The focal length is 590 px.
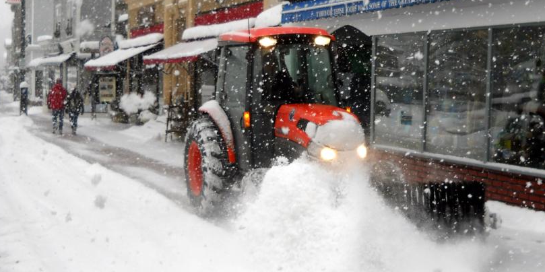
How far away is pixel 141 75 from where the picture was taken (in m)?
25.0

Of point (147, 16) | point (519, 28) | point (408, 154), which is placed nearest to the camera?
point (519, 28)

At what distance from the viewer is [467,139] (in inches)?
351

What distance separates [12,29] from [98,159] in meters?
64.6

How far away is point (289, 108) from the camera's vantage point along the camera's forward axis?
251 inches

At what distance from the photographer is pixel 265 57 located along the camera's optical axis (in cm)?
654

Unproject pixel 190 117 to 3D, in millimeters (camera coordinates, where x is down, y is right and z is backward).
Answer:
(-539, -2373, -17186)

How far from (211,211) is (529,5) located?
16.1ft

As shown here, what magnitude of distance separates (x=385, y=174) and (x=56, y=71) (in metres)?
37.7

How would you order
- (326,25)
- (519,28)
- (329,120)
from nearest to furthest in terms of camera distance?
1. (329,120)
2. (519,28)
3. (326,25)

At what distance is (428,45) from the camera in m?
9.59

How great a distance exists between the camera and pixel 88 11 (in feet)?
105

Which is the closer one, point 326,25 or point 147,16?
point 326,25

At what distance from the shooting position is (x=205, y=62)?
18.3 m

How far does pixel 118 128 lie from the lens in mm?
22024

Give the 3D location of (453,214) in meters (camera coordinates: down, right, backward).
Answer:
(0.74, 1.69, -5.58)

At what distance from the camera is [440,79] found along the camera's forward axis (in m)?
9.48

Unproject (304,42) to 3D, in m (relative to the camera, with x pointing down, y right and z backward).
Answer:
(-1.06, 0.36, -6.71)

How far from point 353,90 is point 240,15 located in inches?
243

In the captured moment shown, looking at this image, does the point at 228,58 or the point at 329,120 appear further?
the point at 228,58

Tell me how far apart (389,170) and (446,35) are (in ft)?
12.9

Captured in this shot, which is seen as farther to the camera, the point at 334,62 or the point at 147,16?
the point at 147,16

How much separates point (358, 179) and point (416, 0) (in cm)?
438
